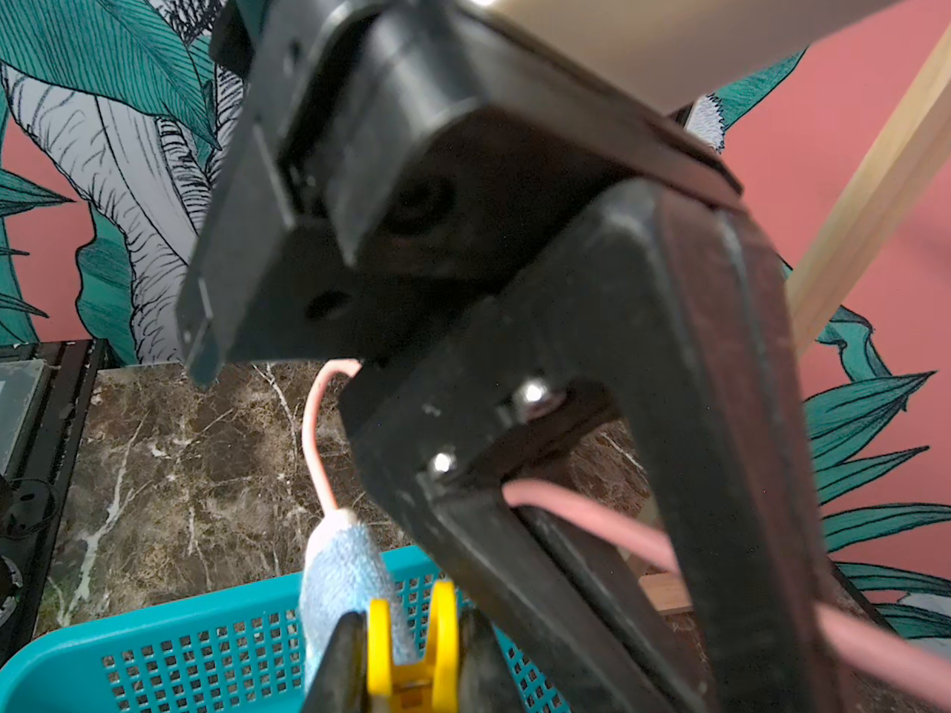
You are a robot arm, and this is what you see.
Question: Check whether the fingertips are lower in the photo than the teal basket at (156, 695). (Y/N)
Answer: N.

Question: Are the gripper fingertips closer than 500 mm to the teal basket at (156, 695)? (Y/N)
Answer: Y.

